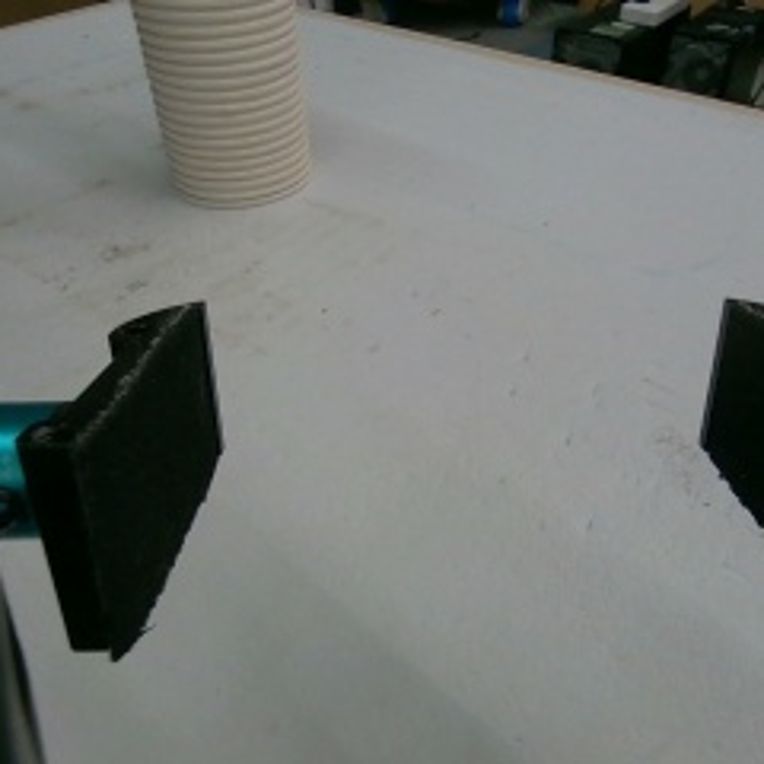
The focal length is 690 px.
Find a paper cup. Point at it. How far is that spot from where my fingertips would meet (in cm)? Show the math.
Where the fingertips would meet: pixel (461, 421), depth: about 11.2 cm
Paper cup: pixel (218, 42), depth: about 29.4 cm
Ahead = object depth - fingertip depth = 29.4 - 11.2 = 18.2 cm
Right of the fingertips: about -8.9 cm
Down from the fingertips: about -15.1 cm
Distance = sqrt(ahead^2 + right^2 + down^2) = sqrt(18.2^2 + (-8.9)^2 + (-15.1)^2) = 25.3 cm
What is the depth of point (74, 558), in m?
0.074
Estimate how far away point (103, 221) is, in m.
0.334
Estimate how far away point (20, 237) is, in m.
0.323
